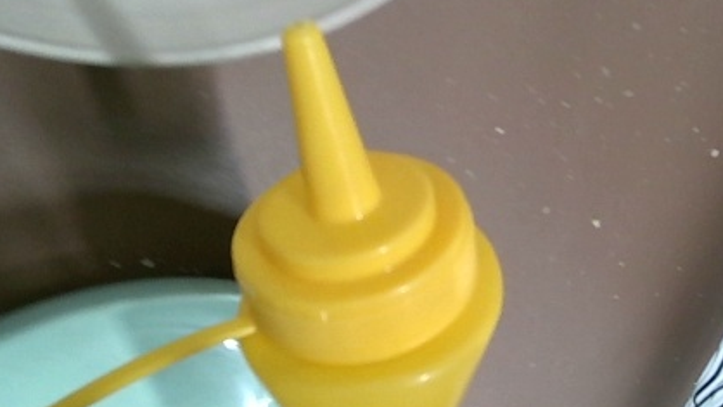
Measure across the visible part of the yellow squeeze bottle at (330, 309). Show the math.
Physical size ≈ 4.3 cm
Endpoints: (250, 364), (471, 213)
Size in pixels = √((471 - 250)² + (364 - 213)²) = 268 px
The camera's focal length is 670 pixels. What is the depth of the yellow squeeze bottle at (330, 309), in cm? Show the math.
Distance from the camera = focal length × physical size / size in pixels = 670 × 4.3 / 268 = 10.8 cm
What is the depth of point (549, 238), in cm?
35.7
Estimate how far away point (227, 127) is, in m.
0.211
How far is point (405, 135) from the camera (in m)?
0.255
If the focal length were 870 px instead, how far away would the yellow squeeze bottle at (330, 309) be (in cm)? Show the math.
Distance from the camera = focal length × physical size / size in pixels = 870 × 4.3 / 268 = 14.0 cm
